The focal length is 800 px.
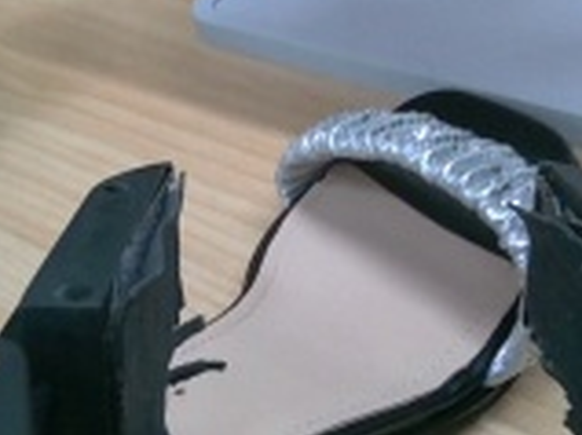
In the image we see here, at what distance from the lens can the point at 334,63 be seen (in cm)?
32.1

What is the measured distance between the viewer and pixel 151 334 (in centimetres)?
8.6

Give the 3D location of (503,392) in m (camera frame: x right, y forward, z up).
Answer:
(0.053, 0.202, -0.044)

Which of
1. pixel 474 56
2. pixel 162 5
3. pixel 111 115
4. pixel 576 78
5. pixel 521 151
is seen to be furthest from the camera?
pixel 162 5

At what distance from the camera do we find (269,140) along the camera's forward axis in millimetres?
300

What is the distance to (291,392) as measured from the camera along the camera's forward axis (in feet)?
0.614

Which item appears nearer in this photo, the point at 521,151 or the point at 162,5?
the point at 521,151

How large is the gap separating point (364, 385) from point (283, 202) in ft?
0.316

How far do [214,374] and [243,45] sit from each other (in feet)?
0.626

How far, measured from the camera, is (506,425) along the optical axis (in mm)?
199

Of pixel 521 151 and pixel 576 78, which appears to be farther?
pixel 576 78

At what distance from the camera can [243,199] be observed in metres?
0.277

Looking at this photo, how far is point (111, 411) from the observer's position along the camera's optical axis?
2.98 inches

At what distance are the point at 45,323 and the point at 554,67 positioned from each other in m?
0.258

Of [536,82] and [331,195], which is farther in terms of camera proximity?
[536,82]

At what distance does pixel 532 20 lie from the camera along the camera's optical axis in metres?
0.319

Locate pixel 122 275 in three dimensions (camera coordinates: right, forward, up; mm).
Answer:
(-17, 79, -6)

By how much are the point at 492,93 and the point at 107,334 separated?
0.235 meters

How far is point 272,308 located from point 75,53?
21.4 cm

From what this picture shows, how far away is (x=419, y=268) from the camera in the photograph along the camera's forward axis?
22.0 cm

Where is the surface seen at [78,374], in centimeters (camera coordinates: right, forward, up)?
(-2.0, 7.4, -1.4)

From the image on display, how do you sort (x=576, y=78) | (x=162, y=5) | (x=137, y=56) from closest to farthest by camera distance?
(x=576, y=78) < (x=137, y=56) < (x=162, y=5)
